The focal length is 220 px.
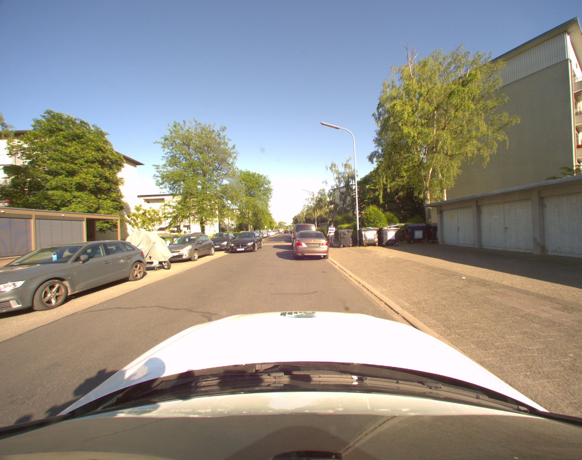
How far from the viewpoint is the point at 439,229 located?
47.5ft

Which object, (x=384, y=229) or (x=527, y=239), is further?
(x=384, y=229)

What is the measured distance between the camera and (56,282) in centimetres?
485

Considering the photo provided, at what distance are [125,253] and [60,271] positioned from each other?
6.46 feet

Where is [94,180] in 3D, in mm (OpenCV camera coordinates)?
(-19439, -4607, 21108)

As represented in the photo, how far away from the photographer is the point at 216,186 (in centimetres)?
3273

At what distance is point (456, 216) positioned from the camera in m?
13.1

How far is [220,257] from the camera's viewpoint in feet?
43.1

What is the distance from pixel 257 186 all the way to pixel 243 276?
65.6 m

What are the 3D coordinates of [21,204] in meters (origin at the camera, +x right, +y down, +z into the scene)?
(-23.42, -2.05, 18.67)

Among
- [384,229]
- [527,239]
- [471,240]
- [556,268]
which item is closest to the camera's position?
[556,268]

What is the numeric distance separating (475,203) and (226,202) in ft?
111

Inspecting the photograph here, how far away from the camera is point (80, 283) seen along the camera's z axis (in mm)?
5452

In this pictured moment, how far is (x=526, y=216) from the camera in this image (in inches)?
364

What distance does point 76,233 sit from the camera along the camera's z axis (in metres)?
15.4

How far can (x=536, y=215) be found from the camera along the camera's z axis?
344 inches

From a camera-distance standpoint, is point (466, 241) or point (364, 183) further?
point (364, 183)

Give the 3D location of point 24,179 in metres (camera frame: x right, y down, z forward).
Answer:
(-22.67, -4.05, 18.23)

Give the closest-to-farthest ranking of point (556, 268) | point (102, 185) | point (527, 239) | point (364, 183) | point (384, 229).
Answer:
point (556, 268)
point (527, 239)
point (384, 229)
point (102, 185)
point (364, 183)

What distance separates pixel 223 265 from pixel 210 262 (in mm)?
1669

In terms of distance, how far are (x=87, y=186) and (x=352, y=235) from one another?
1070 inches

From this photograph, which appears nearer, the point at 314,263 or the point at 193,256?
the point at 314,263

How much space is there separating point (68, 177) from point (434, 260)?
30303mm
